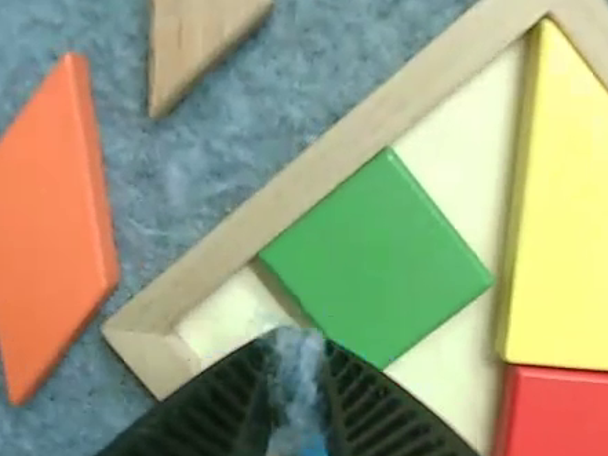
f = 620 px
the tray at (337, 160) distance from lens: 128 millimeters.
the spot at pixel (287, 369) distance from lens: 113 millimeters.
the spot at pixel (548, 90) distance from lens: 121 millimeters.
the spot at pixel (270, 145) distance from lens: 136 millimeters.
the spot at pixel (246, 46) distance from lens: 134 millimeters.
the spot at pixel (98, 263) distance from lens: 133 millimeters.
